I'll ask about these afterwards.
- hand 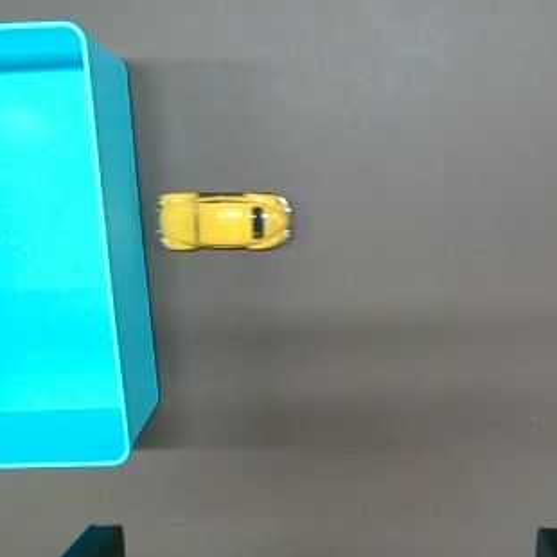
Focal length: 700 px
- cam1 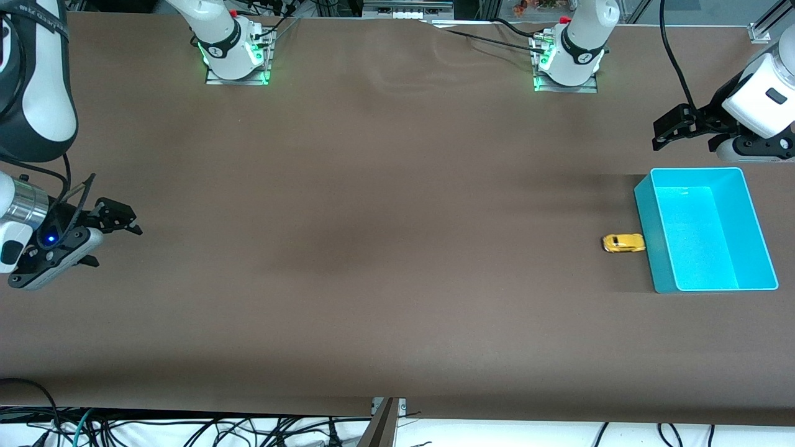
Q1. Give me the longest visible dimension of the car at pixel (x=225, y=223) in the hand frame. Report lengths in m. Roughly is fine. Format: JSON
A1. {"answer_m": 0.11}

